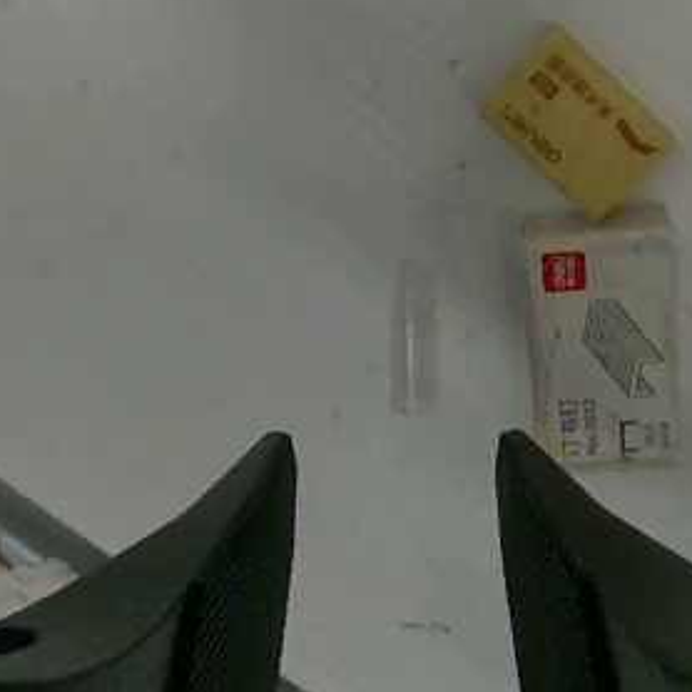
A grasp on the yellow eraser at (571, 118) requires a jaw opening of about 3.0cm.
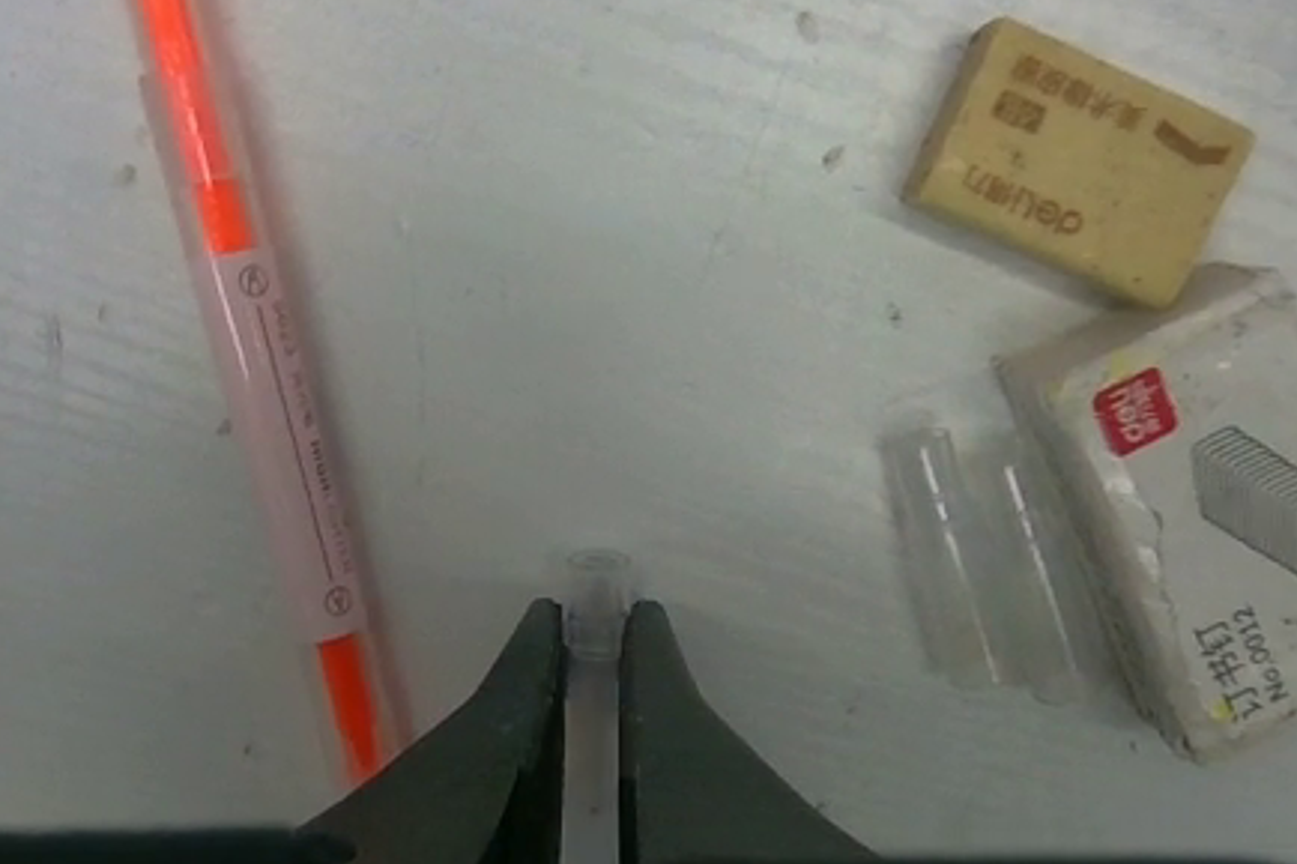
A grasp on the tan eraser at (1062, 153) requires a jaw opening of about 2.2cm.
